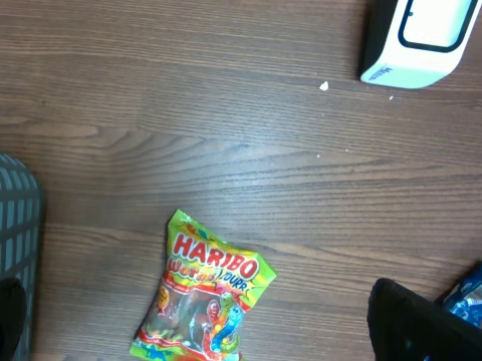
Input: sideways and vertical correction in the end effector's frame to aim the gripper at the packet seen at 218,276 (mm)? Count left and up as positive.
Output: -29, -190
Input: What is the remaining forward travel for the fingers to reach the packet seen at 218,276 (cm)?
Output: 21.8
